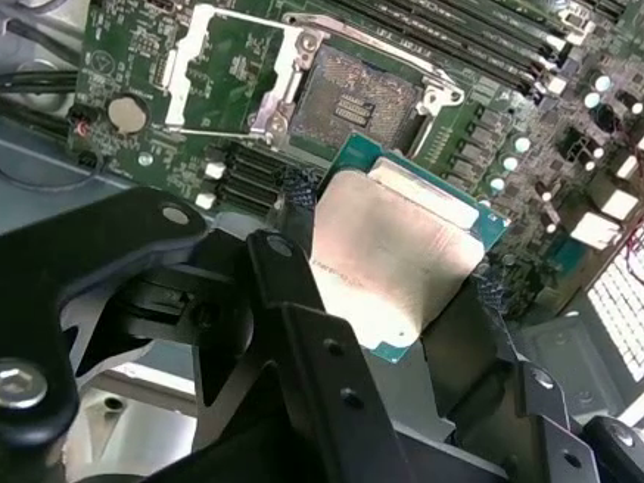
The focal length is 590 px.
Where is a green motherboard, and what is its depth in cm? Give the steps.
Position in the image: (506, 65)
Endpoints: (71, 129), (637, 129)
Size in the image = 637 - 71 = 566 px
Actual size ~ 31.2 cm
Depth = focal length * actual size / size in the image = 590 * 31.2 / 566 = 32.5 cm
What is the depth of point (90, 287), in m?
0.082
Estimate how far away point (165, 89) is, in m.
0.313
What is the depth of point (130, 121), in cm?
31.9
